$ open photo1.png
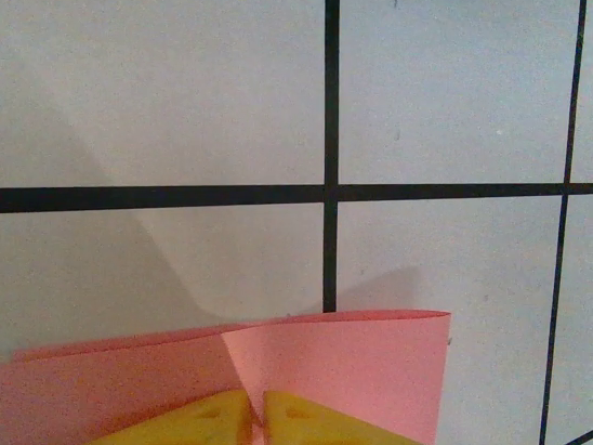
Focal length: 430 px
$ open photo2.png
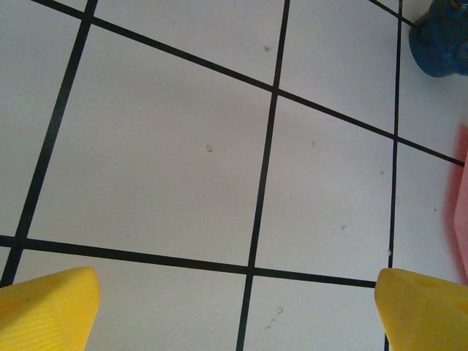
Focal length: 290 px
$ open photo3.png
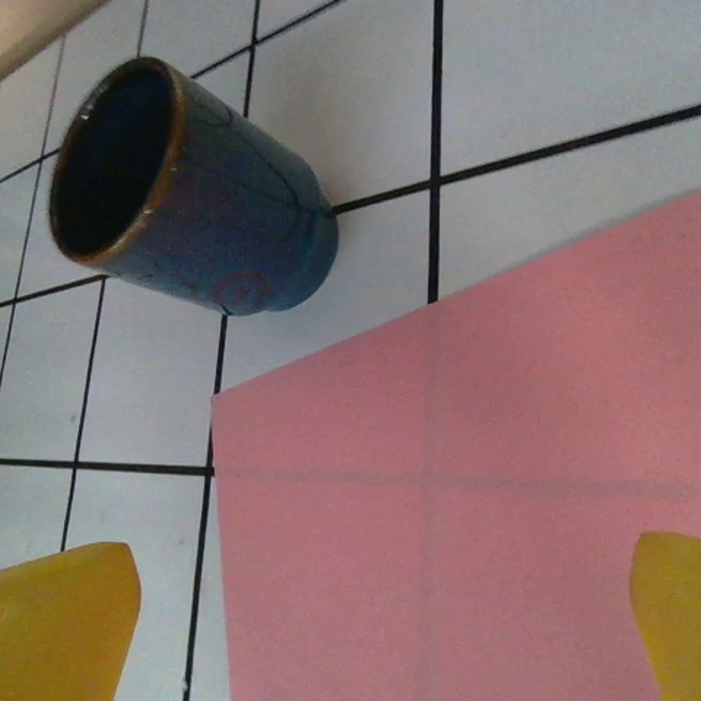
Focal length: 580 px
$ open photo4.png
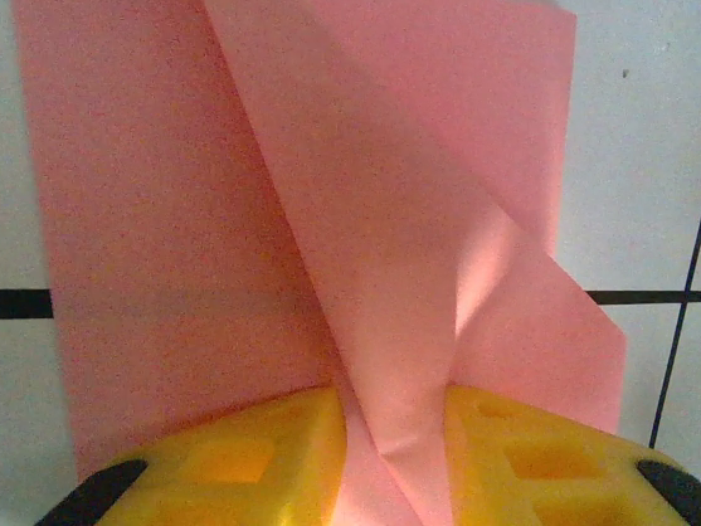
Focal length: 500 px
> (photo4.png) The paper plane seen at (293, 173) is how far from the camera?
~7.7 cm.
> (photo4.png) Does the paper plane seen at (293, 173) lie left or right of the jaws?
Left.
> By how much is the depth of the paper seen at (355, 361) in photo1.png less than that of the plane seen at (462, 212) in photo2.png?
11.9 cm.
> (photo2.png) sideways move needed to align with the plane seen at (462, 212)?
Right 17.6 cm.
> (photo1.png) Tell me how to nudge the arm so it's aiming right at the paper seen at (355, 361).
Right 2.5 cm and up 0.4 cm.
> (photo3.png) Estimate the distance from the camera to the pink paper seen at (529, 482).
~15.9 cm.
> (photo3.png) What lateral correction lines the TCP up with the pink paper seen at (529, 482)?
Right 4.2 cm.
